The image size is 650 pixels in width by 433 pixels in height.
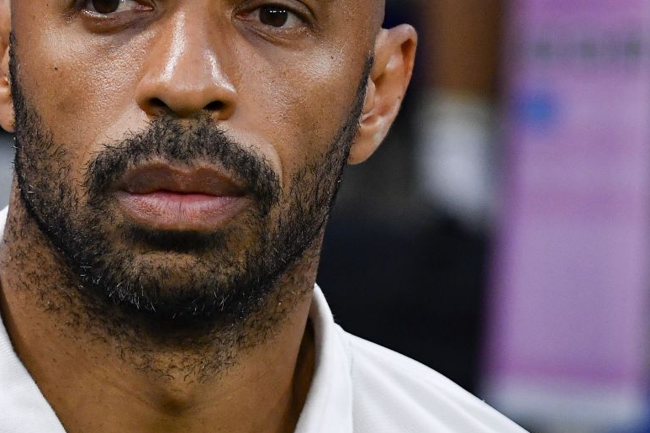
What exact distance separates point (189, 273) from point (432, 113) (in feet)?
17.0

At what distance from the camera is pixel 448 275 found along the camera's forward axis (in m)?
8.27

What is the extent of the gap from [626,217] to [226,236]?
336 centimetres

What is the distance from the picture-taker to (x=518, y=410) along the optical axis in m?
7.26

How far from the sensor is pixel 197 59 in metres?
3.79

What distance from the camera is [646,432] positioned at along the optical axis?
7041 mm

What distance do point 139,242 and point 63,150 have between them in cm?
16

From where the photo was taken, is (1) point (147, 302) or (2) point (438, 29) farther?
(2) point (438, 29)

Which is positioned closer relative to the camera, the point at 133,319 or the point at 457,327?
the point at 133,319

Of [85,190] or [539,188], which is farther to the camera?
[539,188]

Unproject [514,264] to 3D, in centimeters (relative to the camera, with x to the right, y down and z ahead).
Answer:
(34, 9, 737)

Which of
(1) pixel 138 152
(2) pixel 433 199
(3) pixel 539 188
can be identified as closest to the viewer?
(1) pixel 138 152

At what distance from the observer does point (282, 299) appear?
401 centimetres

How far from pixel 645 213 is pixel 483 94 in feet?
5.82

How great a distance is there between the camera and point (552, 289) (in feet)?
23.7

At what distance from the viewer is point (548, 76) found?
7.32 metres

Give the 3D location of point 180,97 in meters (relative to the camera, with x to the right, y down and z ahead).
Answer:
(-0.13, -0.11, 3.73)

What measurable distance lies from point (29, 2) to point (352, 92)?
13.4 inches

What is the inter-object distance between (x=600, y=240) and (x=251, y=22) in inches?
127

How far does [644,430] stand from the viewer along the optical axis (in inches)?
277

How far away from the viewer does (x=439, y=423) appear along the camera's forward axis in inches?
165

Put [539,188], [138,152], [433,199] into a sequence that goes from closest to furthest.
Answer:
[138,152], [539,188], [433,199]

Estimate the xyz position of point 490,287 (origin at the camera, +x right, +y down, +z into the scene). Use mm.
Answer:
(331, 143, 8144)
